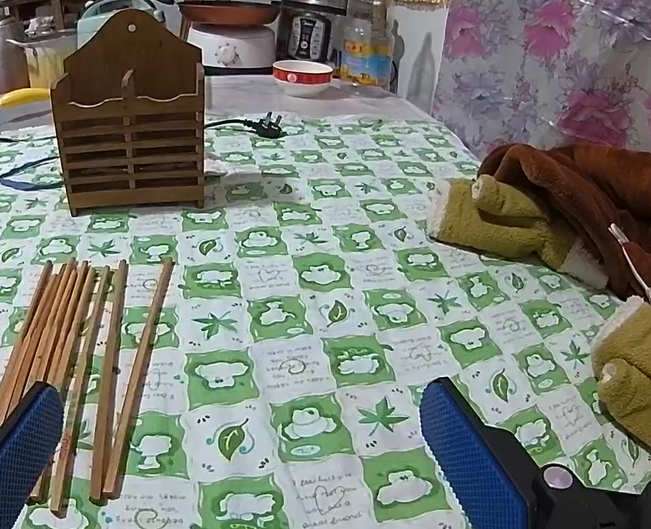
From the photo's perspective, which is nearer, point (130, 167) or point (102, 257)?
point (102, 257)

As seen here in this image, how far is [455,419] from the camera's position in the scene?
0.097 m

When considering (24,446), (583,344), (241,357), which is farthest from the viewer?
(583,344)

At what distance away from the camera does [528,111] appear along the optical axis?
0.633 m

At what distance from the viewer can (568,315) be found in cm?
36.0

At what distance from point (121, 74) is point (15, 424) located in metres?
0.400

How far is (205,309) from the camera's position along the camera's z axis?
1.021 feet

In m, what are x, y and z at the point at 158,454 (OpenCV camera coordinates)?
(-0.089, 0.107, 0.213)

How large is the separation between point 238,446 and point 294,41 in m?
0.964

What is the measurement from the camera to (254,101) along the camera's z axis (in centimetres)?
76.0

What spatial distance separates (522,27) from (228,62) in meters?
0.635

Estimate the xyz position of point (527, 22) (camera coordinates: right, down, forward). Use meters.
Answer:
(0.349, -0.382, 0.578)

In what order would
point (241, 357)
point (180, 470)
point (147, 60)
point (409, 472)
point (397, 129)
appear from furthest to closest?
point (397, 129) → point (147, 60) → point (241, 357) → point (409, 472) → point (180, 470)

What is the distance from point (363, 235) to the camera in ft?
1.366

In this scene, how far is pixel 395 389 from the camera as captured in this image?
0.278 metres

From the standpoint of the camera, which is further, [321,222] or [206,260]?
[321,222]

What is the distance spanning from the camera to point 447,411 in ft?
0.337

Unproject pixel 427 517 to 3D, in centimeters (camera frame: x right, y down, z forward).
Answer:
(6.2, 13.6, 20.6)

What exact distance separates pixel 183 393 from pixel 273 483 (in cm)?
8.1

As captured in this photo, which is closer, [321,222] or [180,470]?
[180,470]

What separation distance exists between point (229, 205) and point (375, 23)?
64.0 centimetres

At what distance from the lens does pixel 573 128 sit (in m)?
0.525

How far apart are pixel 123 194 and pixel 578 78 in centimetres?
59.4
